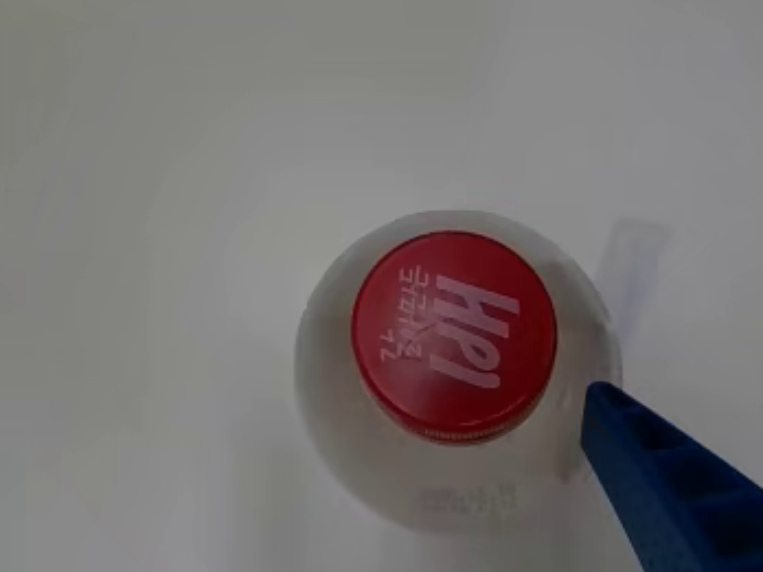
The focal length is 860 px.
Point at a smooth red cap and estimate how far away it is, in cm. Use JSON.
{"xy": [441, 336], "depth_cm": 12.5}
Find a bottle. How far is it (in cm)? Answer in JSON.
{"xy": [426, 371], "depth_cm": 12.4}
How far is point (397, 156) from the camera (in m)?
0.352
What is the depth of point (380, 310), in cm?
12.9
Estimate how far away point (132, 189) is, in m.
0.373
